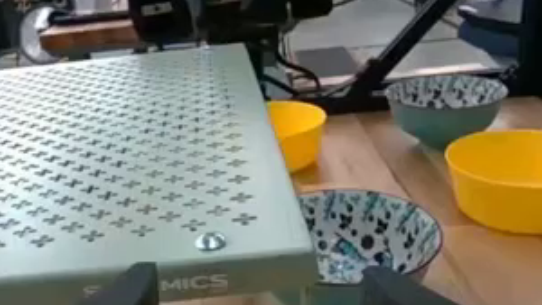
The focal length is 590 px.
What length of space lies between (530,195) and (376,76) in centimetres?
39.6

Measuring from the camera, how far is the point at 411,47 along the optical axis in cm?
79.6

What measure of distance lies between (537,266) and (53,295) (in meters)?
0.356

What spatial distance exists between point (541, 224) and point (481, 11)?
8.481ft

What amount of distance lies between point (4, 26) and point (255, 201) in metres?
3.946

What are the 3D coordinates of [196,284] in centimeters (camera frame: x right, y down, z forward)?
(-2.2, 3.8, 16.4)

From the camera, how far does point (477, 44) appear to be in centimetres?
277.9

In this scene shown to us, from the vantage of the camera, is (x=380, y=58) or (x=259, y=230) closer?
(x=259, y=230)

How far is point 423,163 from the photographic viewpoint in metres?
0.611

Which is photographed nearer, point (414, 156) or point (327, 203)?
point (327, 203)

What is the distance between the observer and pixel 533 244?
1.461 ft

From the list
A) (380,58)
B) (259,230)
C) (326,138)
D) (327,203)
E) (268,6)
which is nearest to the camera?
(259,230)

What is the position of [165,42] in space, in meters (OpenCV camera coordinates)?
(-0.105, -0.107, 0.576)

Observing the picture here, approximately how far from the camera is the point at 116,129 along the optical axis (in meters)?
0.285

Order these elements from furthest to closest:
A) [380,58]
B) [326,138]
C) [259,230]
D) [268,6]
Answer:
1. [380,58]
2. [326,138]
3. [268,6]
4. [259,230]

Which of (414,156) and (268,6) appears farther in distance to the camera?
(414,156)

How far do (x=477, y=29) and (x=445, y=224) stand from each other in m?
2.539

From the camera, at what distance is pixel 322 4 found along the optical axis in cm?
56.2

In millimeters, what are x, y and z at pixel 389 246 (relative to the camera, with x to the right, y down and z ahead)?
(80, 65, 409)

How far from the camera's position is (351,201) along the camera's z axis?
42.5 centimetres

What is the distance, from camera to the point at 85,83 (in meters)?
0.379

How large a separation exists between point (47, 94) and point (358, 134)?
1.415ft

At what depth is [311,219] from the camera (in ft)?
1.412
